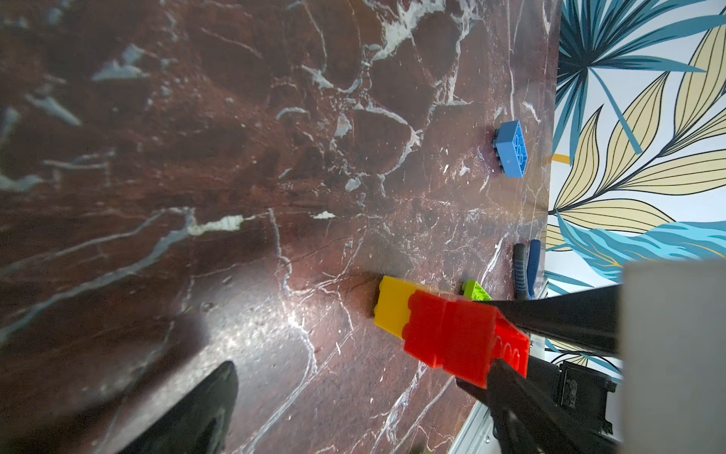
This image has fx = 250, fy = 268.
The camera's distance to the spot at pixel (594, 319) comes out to 3.8 inches.
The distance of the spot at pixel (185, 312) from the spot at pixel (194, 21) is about 4.1 inches.
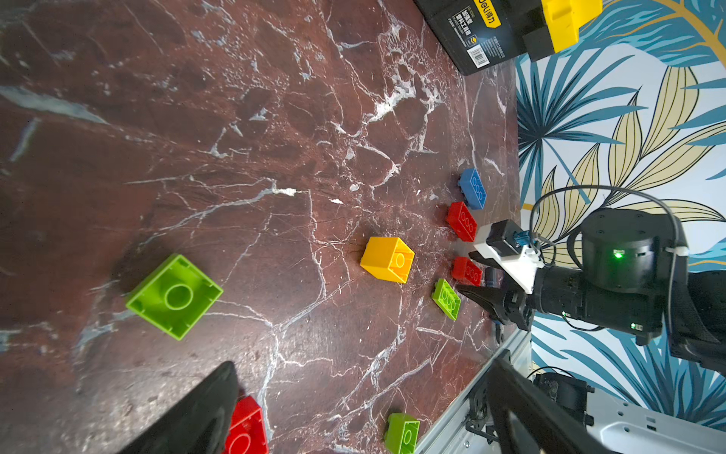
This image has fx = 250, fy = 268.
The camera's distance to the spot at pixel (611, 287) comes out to 10.4 inches.
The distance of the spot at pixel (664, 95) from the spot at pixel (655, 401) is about 24.8 inches.
